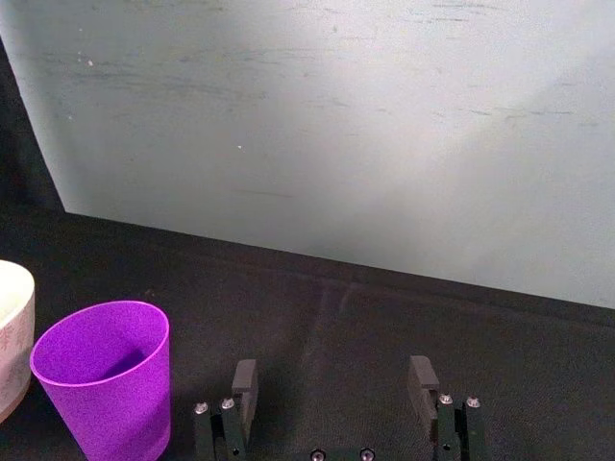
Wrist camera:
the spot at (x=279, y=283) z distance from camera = 386 millimetres
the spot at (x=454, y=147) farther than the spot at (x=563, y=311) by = 269 millimetres
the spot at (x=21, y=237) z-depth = 463 millimetres
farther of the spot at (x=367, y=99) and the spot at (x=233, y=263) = the spot at (x=367, y=99)
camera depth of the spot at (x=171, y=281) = 385 millimetres
